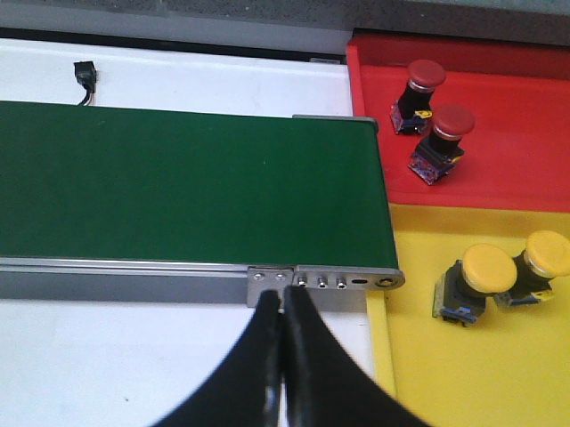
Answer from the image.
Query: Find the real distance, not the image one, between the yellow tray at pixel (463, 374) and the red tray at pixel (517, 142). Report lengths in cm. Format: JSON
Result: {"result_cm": 27.6}
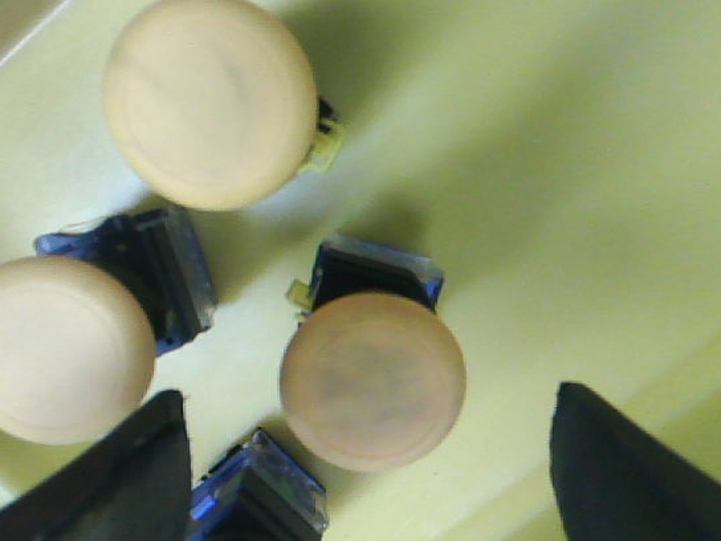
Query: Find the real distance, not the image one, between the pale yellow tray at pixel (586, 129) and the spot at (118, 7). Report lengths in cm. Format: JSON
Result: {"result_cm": 14.0}
